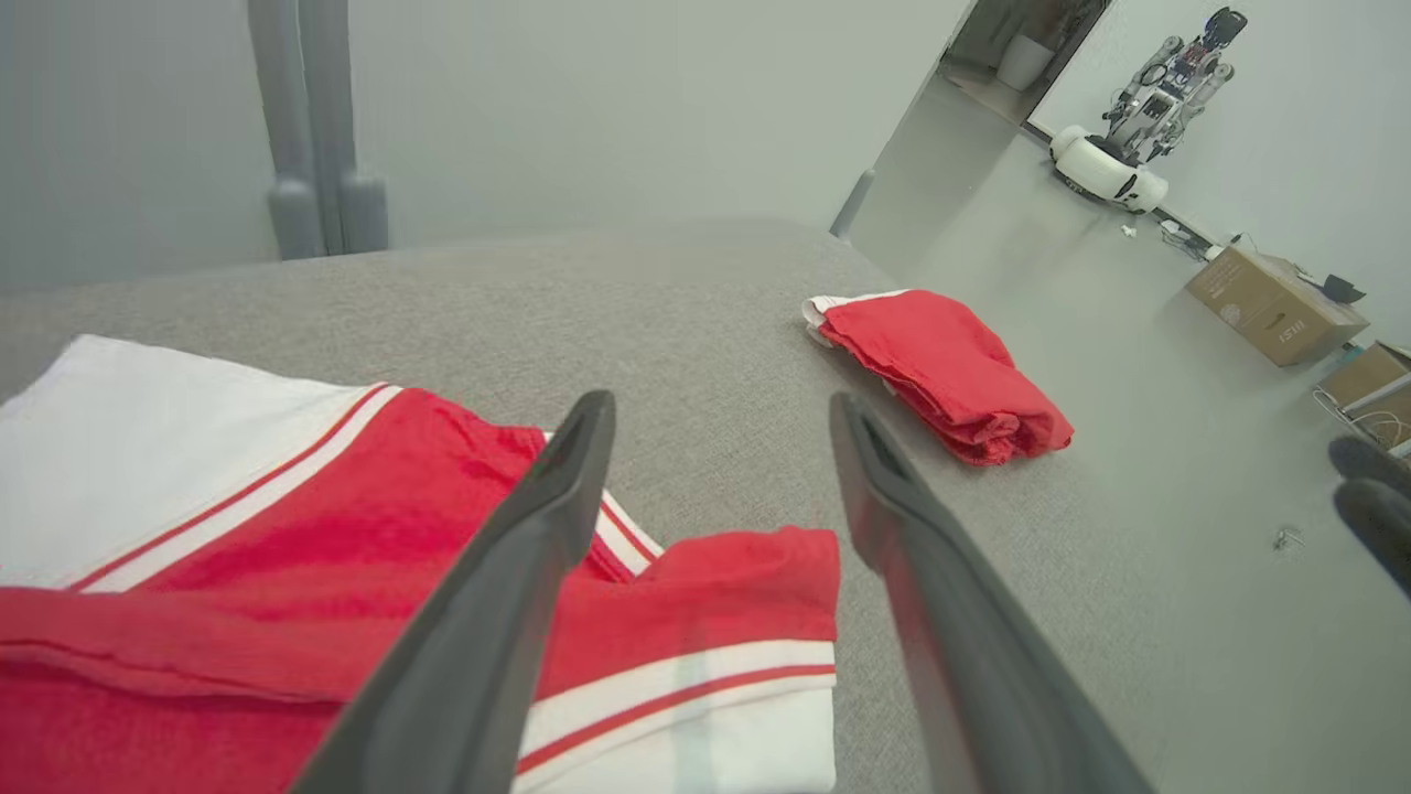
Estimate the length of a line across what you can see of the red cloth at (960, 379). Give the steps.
True size ≈ 15.3 cm
Opposite edges: (871, 299), (1042, 453)
Size in pixels = √((1042 - 871)² + (453 - 299)²) = 230 px
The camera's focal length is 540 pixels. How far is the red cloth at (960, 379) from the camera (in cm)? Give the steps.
Depth = focal length × true size / size in pixels = 540 × 15.3 / 230 = 35.9 cm
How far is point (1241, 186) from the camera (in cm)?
252.3
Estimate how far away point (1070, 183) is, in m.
2.838
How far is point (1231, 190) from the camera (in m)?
2.561
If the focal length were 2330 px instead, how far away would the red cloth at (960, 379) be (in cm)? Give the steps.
Depth = focal length × true size / size in pixels = 2330 × 15.3 / 230 = 155.0 cm
